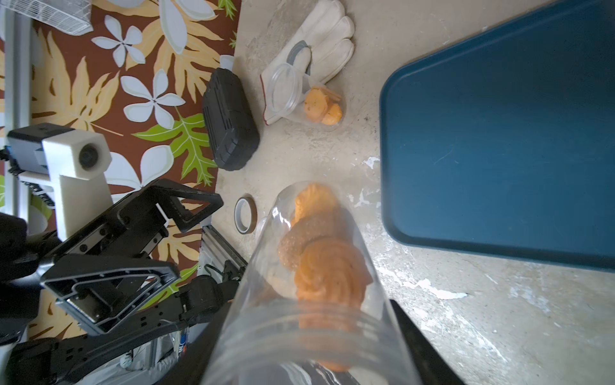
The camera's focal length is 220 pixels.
1. distance from camera to the white glove located at (319, 40), in cm? Return JSON.
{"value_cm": 39}
2. Camera distance of the dark blue tray located at (499, 133), in cm? Return JSON.
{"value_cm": 23}
3. In terms of depth, which comes first from the camera: pixel (63, 98) or pixel (412, 120)? Return JSON.
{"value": "pixel (412, 120)"}
4. How far does the camera sit from the black case located at (231, 123), in cm? Return JSON.
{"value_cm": 50}
5. Find the distance between pixel (111, 42) and the camera. Report lengths in cm. Return JSON.
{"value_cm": 50}
6. i need the depth for pixel (92, 295)
Report lengths in cm. Return JSON.
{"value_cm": 17}
7. How far into the scene is pixel (65, 193), counting from the camera, in cm? Return JSON.
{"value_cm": 17}
8. How far does pixel (217, 203) lie from the point of view of this shot, in cm? Return JSON.
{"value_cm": 26}
